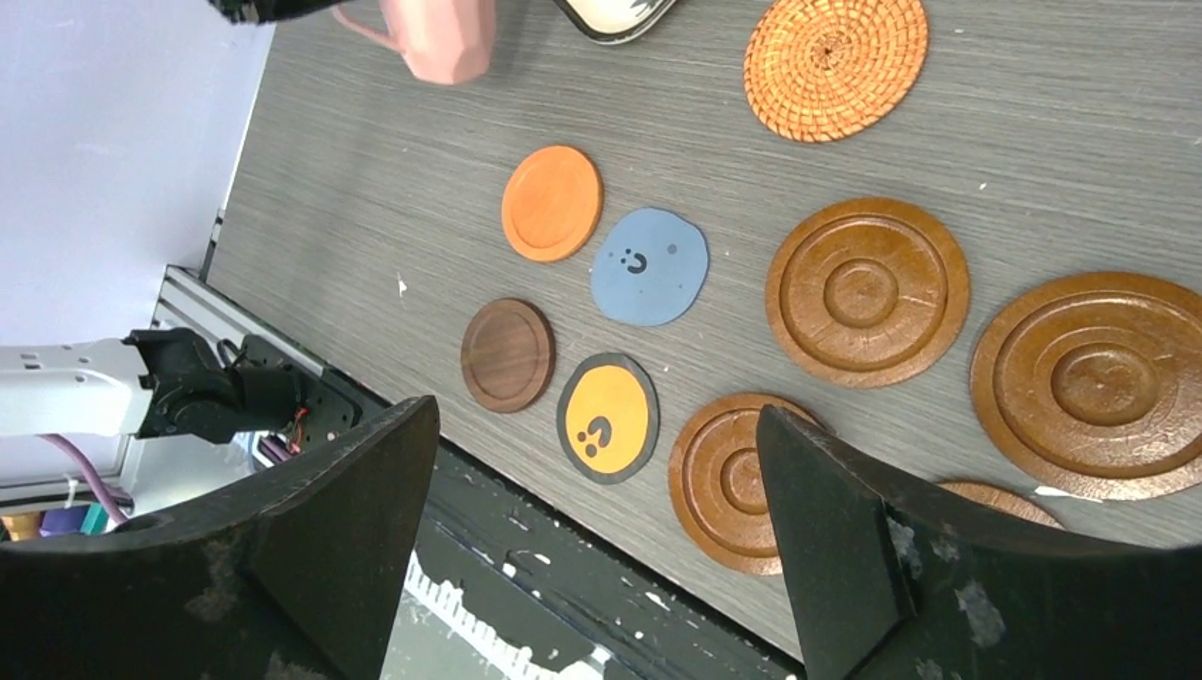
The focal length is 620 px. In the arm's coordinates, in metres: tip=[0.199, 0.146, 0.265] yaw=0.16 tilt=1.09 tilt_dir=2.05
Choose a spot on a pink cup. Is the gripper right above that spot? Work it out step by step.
Pink cup: at (440, 36)
Going straight down, the gripper lands at: (812, 415)
Offset right in the image ≈ -0.222 m
Offset up in the image ≈ 0.262 m
Image right, in the arm's axes = (cos(yaw), sin(yaw)) = (cos(0.16), sin(0.16)) = (0.987, 0.159)
Image up, in the arm's axes = (-sin(yaw), cos(yaw)) = (-0.159, 0.987)
Move = offset right * image right + offset up * image up = -0.222 * (0.987, 0.159) + 0.262 * (-0.159, 0.987) = (-0.261, 0.223) m
Target = tip + move = (0.199, 0.146) + (-0.261, 0.223) = (-0.062, 0.369) m
Distance to move = sqrt((-0.261)^2 + 0.223^2) = 0.343 m
Lined up (within 0.02 m)? 0.343 >= 0.02, so no
